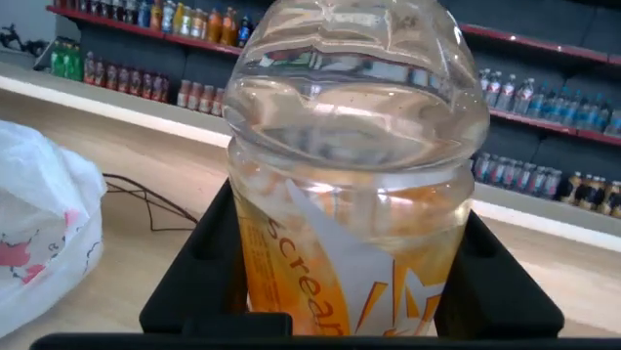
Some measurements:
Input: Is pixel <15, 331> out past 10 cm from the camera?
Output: Yes.
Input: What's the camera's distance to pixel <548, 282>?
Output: 49 cm.
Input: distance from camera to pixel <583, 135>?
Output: 155 cm.
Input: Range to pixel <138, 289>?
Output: 36 cm.
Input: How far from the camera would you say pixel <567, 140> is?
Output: 168 cm.
